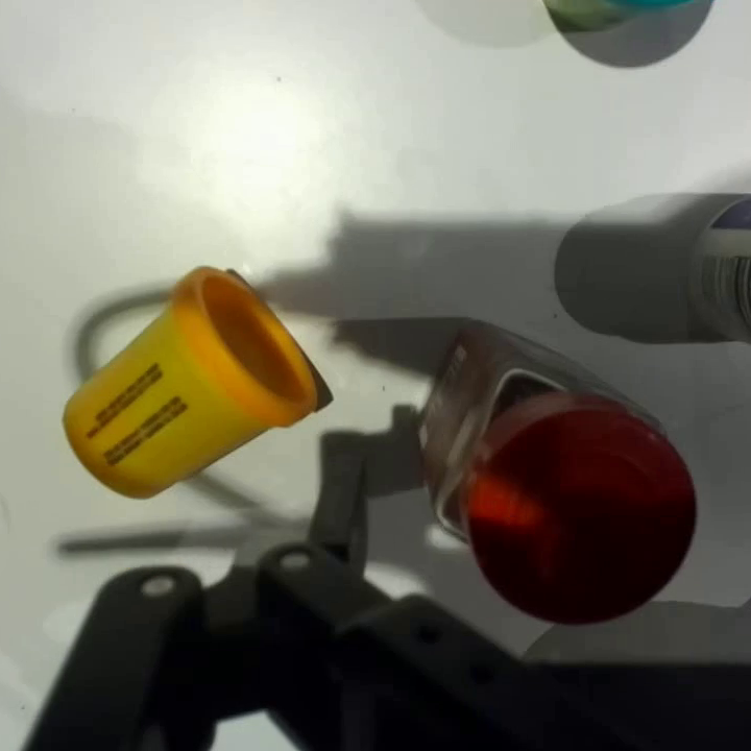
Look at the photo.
**Let's figure out how wide the tipped yellow-orange cup is. Tell me briefly.**
The tipped yellow-orange cup is roughly 4.0cm across.

**The tipped yellow-orange cup: how long? Tell me briefly.**
The longest side of the tipped yellow-orange cup is approximately 6.9cm.

**What's the range from the camera to the tipped yellow-orange cup? Tell me briefly.**
Along the camera's viewing axis, the tipped yellow-orange cup is 19.5cm out.

